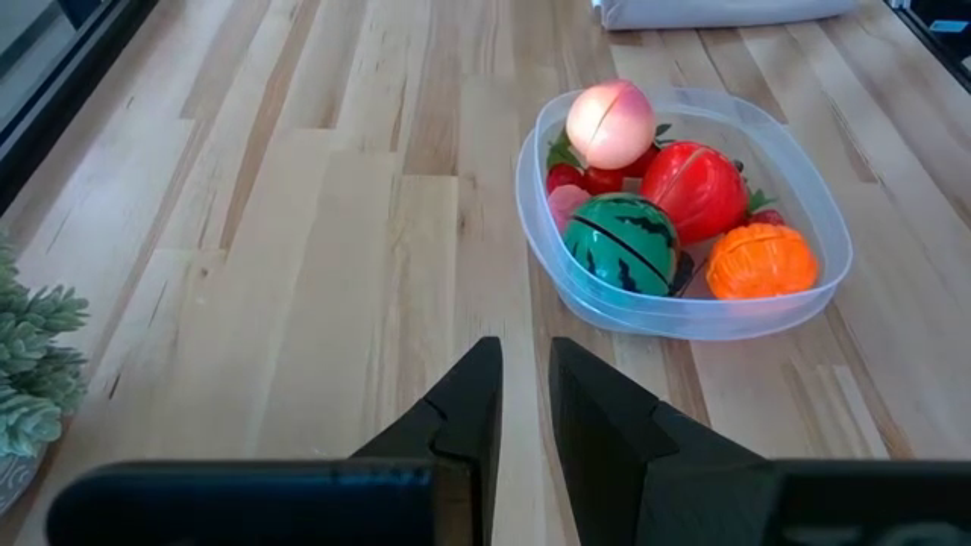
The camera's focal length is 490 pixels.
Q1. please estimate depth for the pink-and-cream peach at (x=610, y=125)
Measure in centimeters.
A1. 28.5 centimeters

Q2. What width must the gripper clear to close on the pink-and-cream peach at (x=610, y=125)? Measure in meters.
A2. 0.052 meters

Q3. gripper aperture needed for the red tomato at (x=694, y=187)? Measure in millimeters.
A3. 57 millimeters

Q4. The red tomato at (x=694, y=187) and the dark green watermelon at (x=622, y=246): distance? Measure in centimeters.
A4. 5.5 centimeters

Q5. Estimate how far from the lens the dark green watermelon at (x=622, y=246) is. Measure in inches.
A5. 9.3 inches

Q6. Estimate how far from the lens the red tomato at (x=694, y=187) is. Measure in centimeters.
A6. 25.3 centimeters

